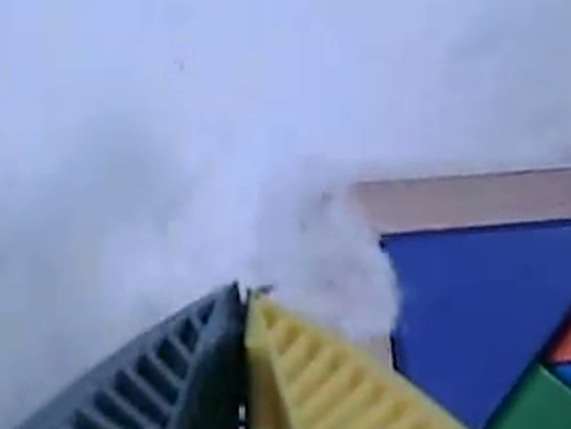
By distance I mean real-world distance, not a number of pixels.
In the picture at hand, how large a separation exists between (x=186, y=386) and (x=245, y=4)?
77 millimetres

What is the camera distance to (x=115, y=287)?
15.4cm

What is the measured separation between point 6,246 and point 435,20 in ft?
0.283

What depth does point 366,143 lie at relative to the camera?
0.161m

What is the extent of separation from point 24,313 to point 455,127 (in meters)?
0.082

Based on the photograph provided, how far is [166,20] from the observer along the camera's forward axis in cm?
15.9

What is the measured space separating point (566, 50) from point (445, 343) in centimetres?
5.9

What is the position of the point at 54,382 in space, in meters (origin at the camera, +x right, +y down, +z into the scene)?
(-0.038, 0.028, 0.152)

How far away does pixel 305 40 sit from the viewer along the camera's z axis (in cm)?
16.1

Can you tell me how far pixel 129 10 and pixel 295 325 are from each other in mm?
67

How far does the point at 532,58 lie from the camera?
0.165 metres

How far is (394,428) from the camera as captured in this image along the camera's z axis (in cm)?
10.8

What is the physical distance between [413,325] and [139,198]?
0.170 ft

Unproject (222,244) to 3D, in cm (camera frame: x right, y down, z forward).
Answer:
(-1.1, 0.5, 15.6)

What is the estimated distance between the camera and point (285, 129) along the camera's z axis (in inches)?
6.28

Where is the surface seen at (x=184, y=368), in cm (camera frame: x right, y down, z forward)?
(-1.3, 2.0, 11.8)

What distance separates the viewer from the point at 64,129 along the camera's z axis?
0.512 ft

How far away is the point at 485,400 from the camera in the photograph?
0.154 meters
